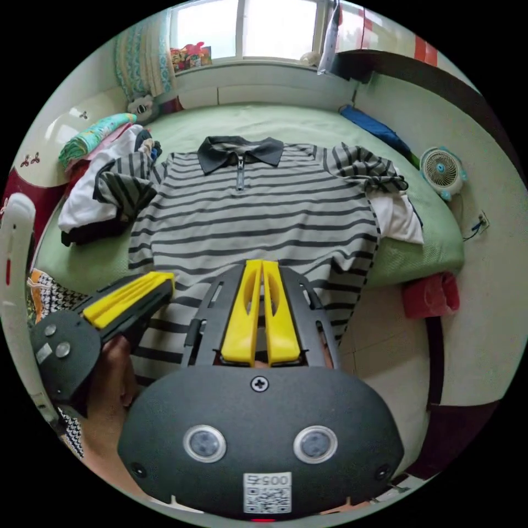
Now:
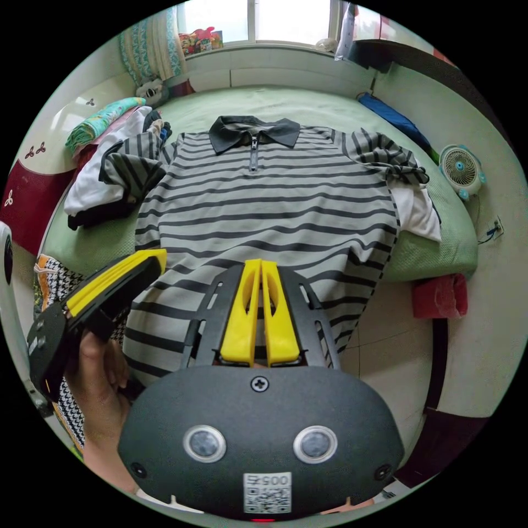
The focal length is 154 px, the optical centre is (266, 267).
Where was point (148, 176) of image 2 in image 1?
[140, 195]
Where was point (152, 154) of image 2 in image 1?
[143, 174]
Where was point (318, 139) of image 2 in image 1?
[301, 157]
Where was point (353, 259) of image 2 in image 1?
[336, 268]
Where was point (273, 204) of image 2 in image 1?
[259, 222]
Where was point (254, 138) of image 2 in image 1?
[240, 158]
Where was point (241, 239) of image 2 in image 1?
[230, 257]
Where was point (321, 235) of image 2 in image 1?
[305, 249]
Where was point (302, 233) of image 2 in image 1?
[286, 249]
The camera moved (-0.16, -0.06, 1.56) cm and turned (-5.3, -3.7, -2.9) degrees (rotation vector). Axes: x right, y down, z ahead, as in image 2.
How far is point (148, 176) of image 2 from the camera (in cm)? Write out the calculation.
In image 1: (140, 195)
Lens distortion: too large to triangulate
Depth ≈ 25.0 cm
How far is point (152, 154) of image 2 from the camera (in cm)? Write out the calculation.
In image 1: (143, 174)
Lens distortion: too large to triangulate
Depth ≈ 25.8 cm
